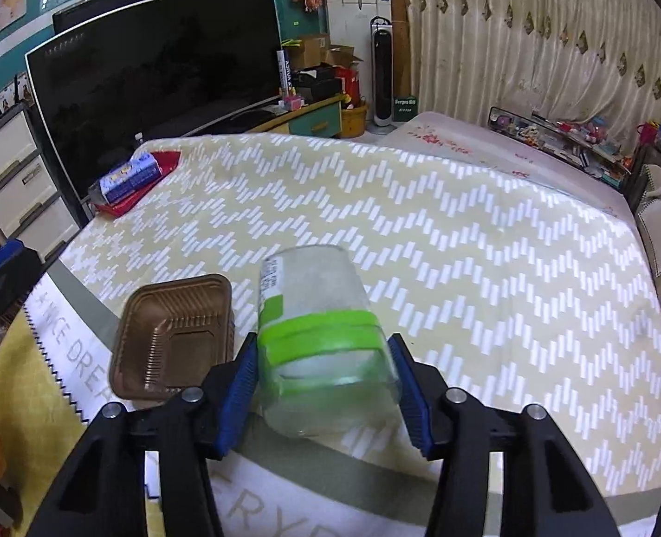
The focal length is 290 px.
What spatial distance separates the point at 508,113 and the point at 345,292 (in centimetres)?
247.1

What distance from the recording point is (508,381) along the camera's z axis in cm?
11.8

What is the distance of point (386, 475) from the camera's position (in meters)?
0.097

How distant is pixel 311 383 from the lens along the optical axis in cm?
8.5

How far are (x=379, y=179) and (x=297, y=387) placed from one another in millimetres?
180

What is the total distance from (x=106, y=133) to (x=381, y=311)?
143.6cm

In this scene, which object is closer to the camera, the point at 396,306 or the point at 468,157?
the point at 396,306

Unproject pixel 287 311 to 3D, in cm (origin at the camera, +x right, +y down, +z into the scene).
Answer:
(-1.5, 1.5, 10.1)

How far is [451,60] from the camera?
1.780 meters

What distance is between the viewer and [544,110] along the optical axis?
62.39 inches

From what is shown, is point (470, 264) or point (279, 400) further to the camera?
point (470, 264)

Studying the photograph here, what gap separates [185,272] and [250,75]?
170.0cm

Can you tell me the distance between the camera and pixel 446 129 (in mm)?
1691

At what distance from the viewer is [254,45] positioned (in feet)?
4.161

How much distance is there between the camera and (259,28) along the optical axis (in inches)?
47.65

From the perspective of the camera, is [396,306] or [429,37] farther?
[429,37]

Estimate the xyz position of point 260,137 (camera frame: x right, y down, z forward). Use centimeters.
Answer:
(-7.1, -13.3, 26.2)

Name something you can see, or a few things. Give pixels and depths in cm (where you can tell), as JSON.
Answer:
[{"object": "brown plastic tray", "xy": [173, 337], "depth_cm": 14.5}, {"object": "zigzag tablecloth", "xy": [465, 244], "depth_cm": 18.1}, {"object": "clear plastic jar", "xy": [317, 337]}]
